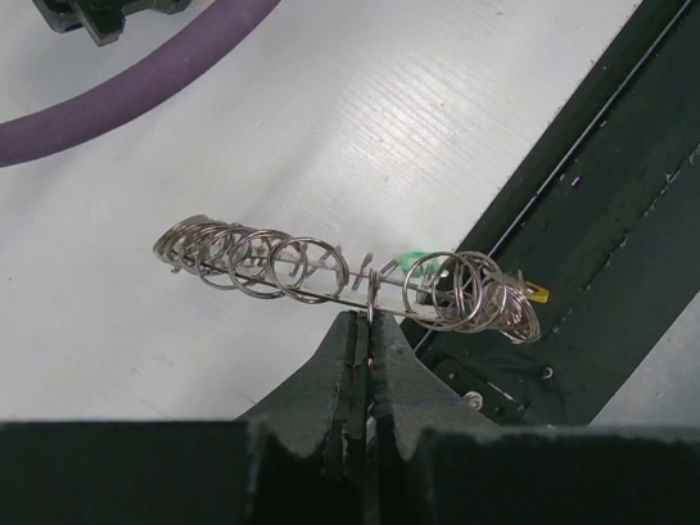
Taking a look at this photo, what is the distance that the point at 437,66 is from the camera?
13.84 inches

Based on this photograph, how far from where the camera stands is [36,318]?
371mm

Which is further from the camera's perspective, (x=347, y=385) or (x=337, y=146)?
(x=337, y=146)

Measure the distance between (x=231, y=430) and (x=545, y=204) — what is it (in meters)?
0.362

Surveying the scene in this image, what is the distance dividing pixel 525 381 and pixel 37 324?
32.6 centimetres

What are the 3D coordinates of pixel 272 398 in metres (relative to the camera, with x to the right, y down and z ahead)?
(-0.012, 0.021, 0.089)

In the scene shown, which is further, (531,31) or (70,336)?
(70,336)

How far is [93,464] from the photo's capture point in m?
0.033

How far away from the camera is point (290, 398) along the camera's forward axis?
0.087 meters

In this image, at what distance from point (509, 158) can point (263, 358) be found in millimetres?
209

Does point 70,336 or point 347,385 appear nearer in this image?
point 347,385

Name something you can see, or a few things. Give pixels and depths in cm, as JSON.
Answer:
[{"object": "white table", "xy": [19, 276], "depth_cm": 36.8}, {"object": "black rail", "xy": [647, 161], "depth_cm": 36.0}]

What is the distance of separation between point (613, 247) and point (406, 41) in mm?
193

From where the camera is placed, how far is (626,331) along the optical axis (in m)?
0.373

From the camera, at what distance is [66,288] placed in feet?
1.211

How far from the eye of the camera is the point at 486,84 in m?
0.353

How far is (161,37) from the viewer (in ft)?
1.148

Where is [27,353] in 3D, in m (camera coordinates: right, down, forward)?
(-0.211, 0.060, 0.374)
